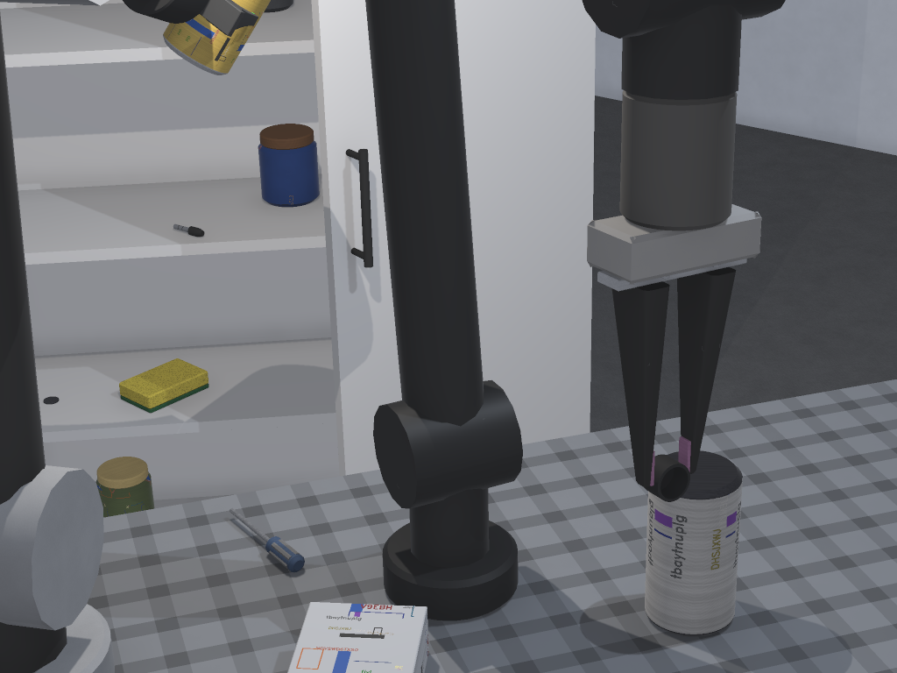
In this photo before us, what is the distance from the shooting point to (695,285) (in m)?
0.883

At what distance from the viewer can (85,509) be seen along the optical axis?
1.110 meters

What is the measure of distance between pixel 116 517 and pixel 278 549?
162 mm

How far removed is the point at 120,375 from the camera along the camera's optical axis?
237.3 cm

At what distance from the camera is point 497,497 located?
1375mm

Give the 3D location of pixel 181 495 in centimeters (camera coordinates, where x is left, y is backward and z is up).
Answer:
(41.7, -256.3, -24.8)

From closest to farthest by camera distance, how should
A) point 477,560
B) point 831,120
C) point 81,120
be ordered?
point 477,560 < point 81,120 < point 831,120

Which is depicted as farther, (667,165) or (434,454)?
(434,454)

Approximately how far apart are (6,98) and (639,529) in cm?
61.3

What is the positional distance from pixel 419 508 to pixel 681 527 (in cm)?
19.4

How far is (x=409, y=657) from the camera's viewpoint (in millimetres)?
1107

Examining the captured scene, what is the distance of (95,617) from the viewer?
1168 mm

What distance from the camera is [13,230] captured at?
3.343 feet

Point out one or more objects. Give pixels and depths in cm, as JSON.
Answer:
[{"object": "cap", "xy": [669, 478], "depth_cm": 92.6}, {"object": "screwdriver", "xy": [276, 547], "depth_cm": 128.6}]

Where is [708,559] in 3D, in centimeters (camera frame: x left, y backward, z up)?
(-18.3, -115.7, -15.7)

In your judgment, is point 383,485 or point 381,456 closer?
point 381,456

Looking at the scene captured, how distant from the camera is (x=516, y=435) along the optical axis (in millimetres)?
1184

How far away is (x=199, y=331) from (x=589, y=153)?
0.688 metres
